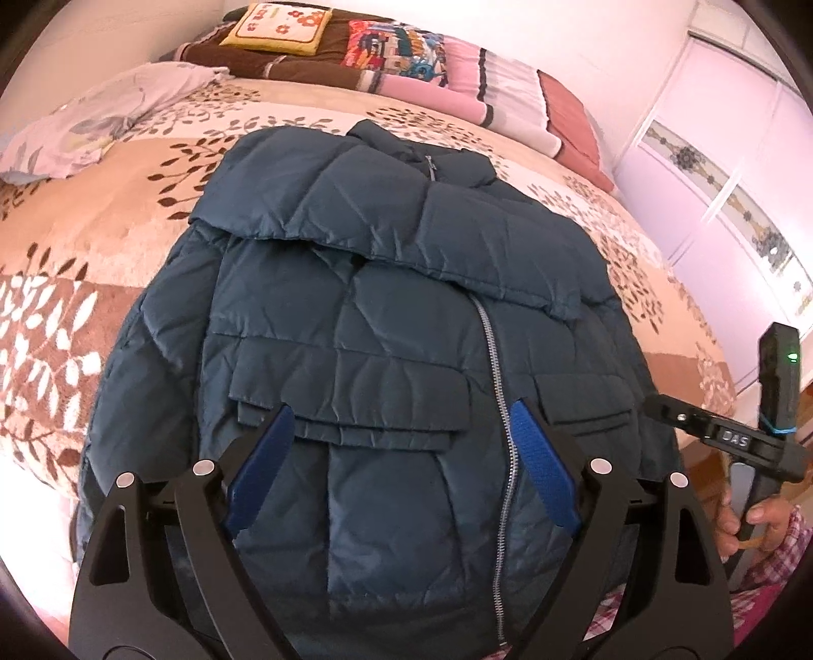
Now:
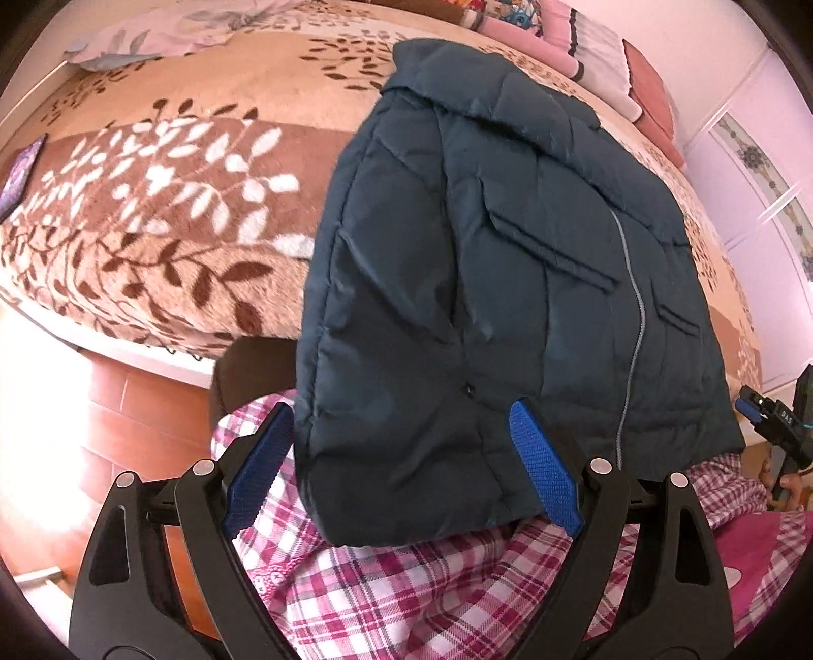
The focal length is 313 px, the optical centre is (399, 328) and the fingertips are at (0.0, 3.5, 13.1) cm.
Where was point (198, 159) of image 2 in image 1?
[41, 333]
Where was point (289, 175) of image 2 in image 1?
[95, 353]
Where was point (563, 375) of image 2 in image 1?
[359, 577]
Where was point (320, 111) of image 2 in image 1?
[132, 261]
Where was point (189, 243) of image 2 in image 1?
[38, 425]
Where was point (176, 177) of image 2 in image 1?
[29, 352]
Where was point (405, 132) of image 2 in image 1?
[169, 297]
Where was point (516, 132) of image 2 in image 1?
[321, 244]
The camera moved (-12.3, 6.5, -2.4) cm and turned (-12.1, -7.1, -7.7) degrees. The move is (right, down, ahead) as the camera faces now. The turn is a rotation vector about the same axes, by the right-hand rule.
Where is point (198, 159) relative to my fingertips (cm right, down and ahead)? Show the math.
In image 1: (41, 333)
Lens distortion: too large to triangulate
Depth by eye ≈ 17.6 cm
Right of the camera ≈ -15.4 cm
Down from the camera ≈ -12.9 cm
Offset = (right, down, depth) - fingertips = (-15.4, -12.9, 17.6) - (0.0, 3.5, 13.1) = (-15.4, -16.4, 4.5) cm
Between the fingers? no
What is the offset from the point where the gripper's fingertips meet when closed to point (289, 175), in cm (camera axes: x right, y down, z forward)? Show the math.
In image 1: (95, 353)
Lens distortion: too large to triangulate
Depth by eye ≈ 19.2 cm
Right of the camera ≈ -7.7 cm
Down from the camera ≈ -10.8 cm
Offset = (right, down, depth) - fingertips = (-7.7, -10.8, 19.2) - (0.0, 3.5, 13.1) = (-7.7, -14.3, 6.1) cm
Between the fingers? no
